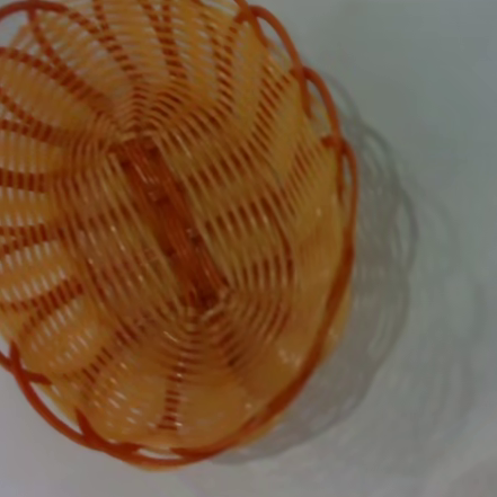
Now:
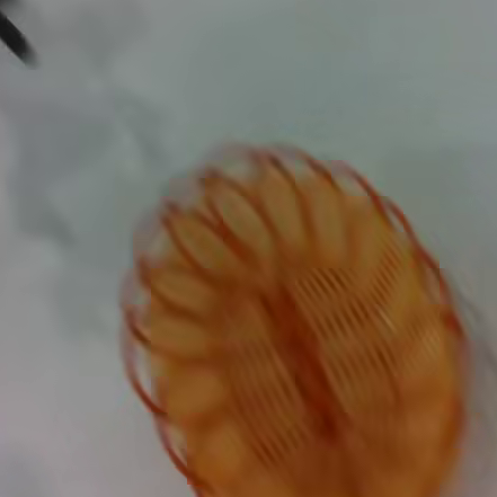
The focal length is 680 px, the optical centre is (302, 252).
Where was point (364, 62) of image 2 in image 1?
out of view
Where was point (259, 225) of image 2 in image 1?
[109, 65]
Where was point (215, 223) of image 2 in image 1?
[49, 66]
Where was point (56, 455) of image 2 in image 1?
out of view
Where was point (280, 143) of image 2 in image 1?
out of view
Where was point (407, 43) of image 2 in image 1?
out of view
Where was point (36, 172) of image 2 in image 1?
out of view
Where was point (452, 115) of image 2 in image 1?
out of view
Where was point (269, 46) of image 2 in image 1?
out of view
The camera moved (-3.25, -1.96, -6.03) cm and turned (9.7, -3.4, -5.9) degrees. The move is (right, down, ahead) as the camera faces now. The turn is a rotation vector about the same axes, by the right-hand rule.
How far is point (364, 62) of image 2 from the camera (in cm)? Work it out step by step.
In image 1: out of view, so can't triangulate
Depth by eye ≈ 42.7 cm
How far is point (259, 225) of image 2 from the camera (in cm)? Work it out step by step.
In image 1: (109, 65)
Lens distortion: small
With the camera's turn undone = (109, 65) rotated by (-9.7, 3.4, 5.9) degrees = (171, 170)
Shift in x = 171 − 259 = -88 px
Pixels from centre = 171 − 302 = -131 px
Depth = (focal length × move right − pixels from centre × move ahead) ÷ shift = (680 × (-3.25) − (-131) × (-6.03)) ÷ (-88) = (-2210 − 789.93) ÷ (-88) = -2999.93 ÷ (-88) = 34.1 cm
